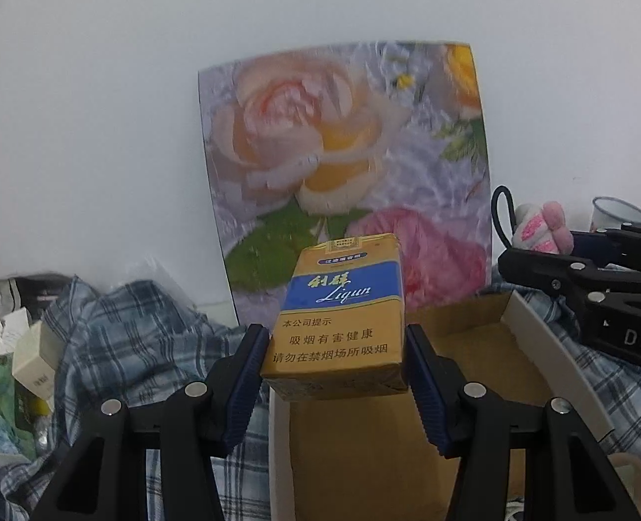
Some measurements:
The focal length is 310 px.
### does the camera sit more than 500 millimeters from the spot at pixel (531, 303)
no

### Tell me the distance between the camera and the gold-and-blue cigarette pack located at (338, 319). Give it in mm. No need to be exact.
114 millimeters

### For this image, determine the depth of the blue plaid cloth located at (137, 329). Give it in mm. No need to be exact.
289 millimeters

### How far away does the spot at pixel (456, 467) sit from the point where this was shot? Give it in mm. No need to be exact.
171 millimeters

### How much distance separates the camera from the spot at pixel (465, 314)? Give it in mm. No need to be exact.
277 millimeters

